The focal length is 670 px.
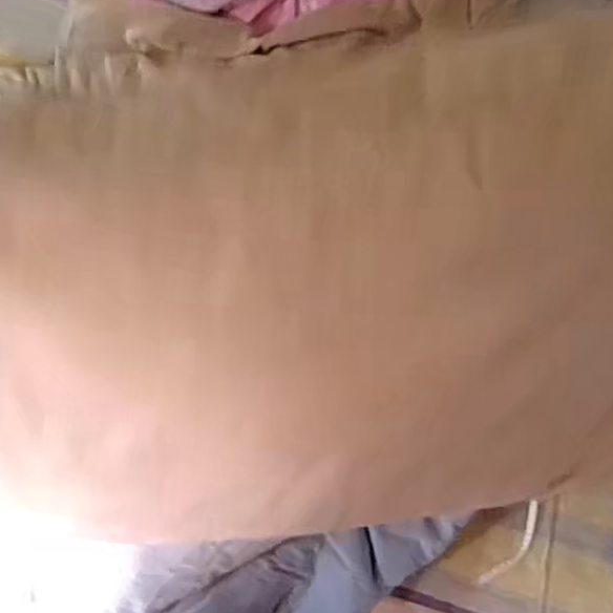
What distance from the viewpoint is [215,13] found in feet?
2.13

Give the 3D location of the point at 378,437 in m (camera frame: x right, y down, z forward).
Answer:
(0.043, 0.086, 0.443)

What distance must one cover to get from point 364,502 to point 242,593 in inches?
8.04

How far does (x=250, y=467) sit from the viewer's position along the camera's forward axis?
44.8cm

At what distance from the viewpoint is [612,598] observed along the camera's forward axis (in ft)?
2.51

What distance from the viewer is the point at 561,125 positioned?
323 mm

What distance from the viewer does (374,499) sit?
1.621 ft

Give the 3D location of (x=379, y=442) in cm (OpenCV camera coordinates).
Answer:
(4.4, 9.1, 44.9)

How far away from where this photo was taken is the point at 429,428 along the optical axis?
1.481 feet

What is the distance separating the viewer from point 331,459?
1.489 ft

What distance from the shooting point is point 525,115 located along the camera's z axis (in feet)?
1.05

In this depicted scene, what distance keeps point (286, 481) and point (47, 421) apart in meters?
0.17

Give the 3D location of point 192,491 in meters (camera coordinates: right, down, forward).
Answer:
(-0.083, 0.130, 0.459)

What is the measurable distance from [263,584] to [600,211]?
0.45 metres

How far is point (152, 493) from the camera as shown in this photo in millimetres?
454
